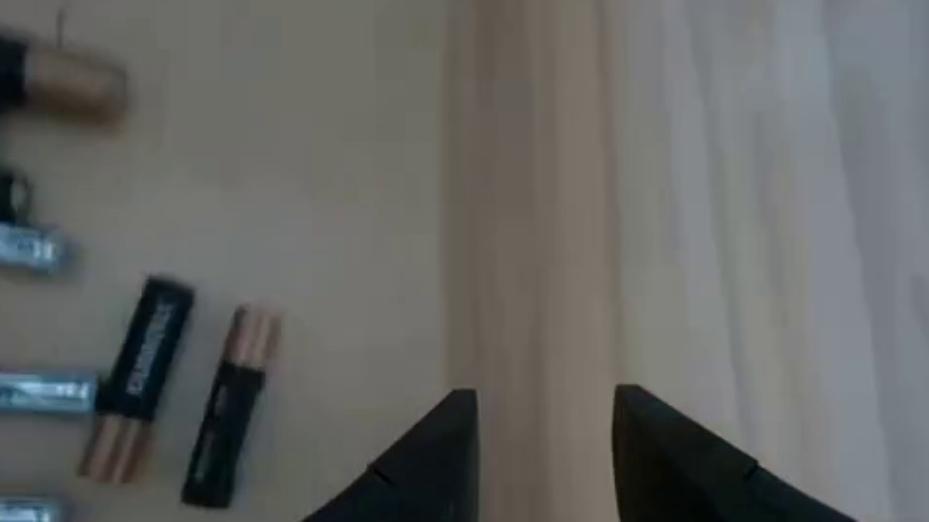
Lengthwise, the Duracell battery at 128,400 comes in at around 0.04 metres.
